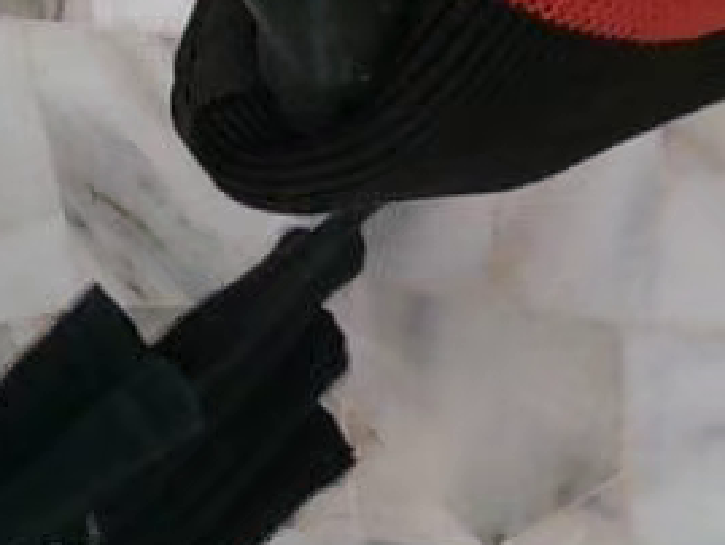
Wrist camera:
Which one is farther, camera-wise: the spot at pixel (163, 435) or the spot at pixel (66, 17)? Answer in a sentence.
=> It would be the spot at pixel (66, 17).
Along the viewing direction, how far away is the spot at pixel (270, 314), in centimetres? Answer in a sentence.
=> The camera is 69.3 centimeters from the spot at pixel (270, 314).
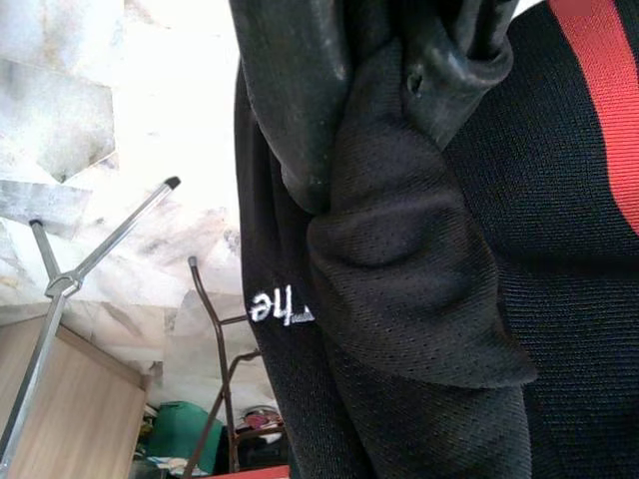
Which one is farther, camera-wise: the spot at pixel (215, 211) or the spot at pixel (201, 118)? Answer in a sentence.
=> It would be the spot at pixel (215, 211).
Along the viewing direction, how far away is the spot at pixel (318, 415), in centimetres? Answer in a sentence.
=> The camera is 8.0 centimeters from the spot at pixel (318, 415).
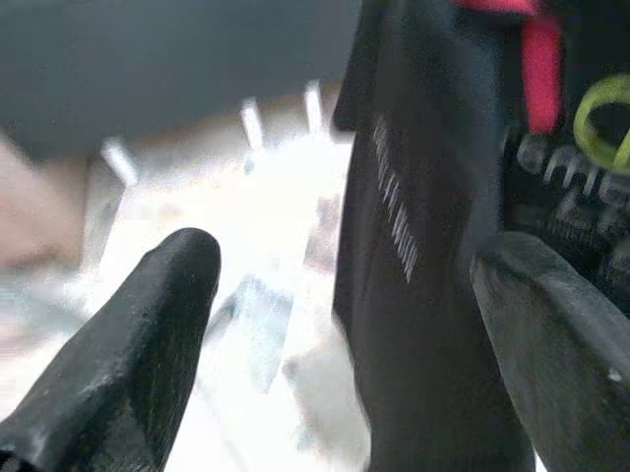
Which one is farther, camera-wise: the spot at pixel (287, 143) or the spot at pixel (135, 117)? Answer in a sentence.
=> It would be the spot at pixel (287, 143).
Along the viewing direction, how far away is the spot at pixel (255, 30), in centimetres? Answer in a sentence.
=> The camera is 84.5 centimeters from the spot at pixel (255, 30).
